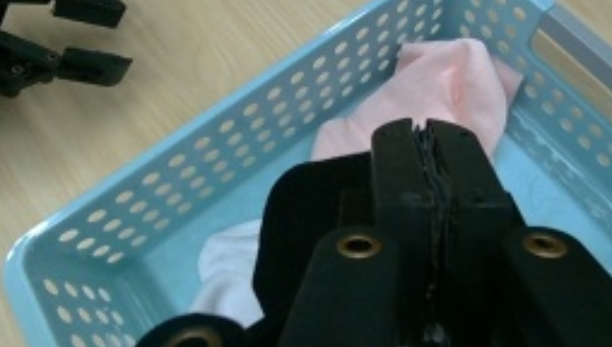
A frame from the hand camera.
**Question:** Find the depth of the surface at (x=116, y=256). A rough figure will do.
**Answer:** 307 mm.

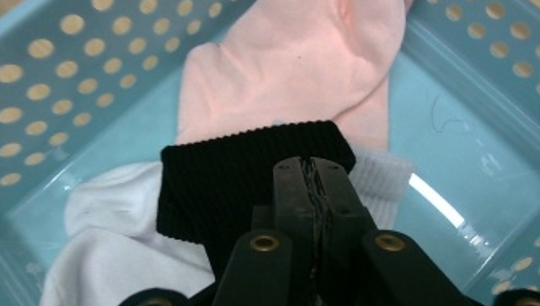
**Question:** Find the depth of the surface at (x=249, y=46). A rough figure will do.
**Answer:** 195 mm.

